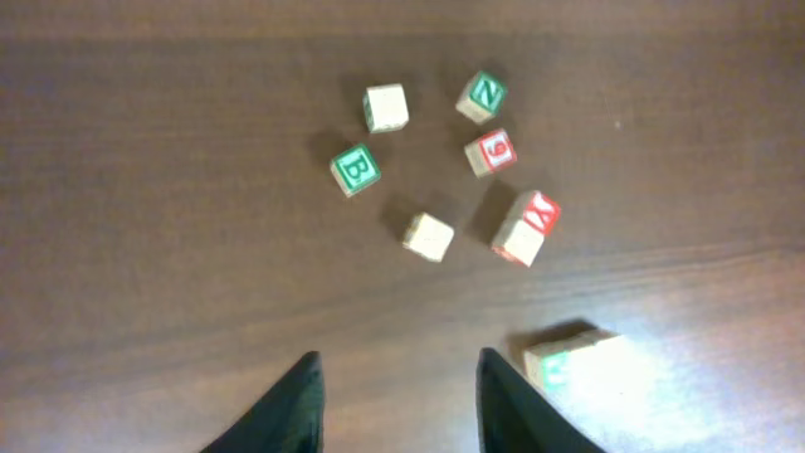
<question>Compared to 2 cm, is the pale outlined cube at pixel (384, 105) wider? Return JSON.</question>
<answer>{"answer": true}</answer>
